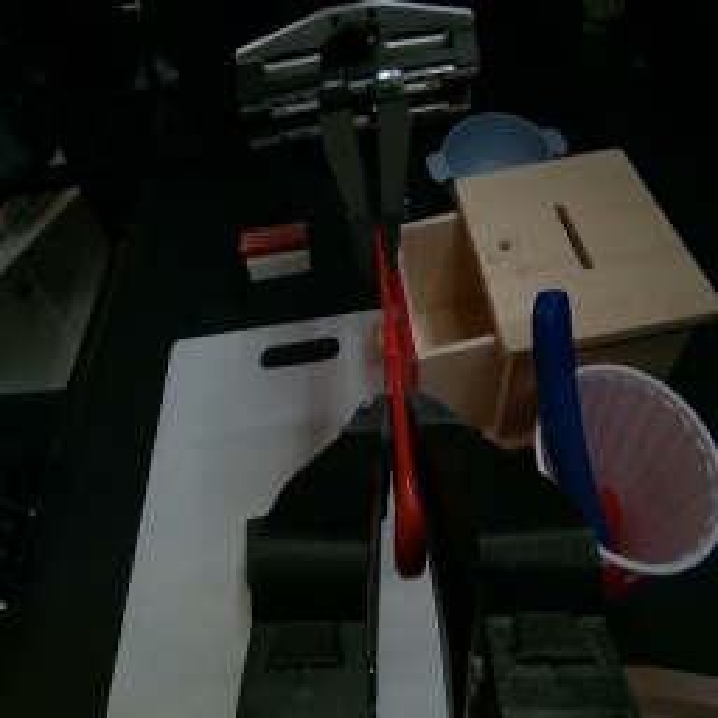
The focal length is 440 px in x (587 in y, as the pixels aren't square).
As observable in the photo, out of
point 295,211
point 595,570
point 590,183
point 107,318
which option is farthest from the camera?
point 295,211

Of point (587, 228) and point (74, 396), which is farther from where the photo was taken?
point (74, 396)

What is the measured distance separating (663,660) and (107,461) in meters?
0.45

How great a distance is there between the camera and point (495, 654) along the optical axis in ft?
0.22

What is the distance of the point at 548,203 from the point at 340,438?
0.33m

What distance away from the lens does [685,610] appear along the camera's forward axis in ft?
0.99

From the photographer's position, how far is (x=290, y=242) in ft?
1.57

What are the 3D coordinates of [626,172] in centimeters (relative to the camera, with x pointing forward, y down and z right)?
(38.2, -12.4, 23.3)

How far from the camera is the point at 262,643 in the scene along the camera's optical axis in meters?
0.07

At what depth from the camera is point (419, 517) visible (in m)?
0.10

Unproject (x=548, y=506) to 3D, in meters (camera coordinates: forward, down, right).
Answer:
(0.077, 0.019, 0.033)

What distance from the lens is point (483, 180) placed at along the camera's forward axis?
15.37 inches

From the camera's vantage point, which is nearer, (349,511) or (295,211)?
(349,511)

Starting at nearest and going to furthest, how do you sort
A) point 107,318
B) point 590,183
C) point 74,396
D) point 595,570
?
point 595,570, point 590,183, point 74,396, point 107,318

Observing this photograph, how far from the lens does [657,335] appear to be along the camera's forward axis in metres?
0.31

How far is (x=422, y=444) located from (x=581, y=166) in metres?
0.37

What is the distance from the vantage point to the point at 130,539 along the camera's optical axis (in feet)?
1.16

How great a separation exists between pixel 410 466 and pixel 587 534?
43 millimetres

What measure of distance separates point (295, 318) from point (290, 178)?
7.33 inches

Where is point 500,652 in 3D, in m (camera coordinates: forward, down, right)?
(0.067, 0.034, 0.021)

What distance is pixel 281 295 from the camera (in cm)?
47.0

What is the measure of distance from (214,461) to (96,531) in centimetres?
10.2

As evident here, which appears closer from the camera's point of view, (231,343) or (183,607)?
(183,607)
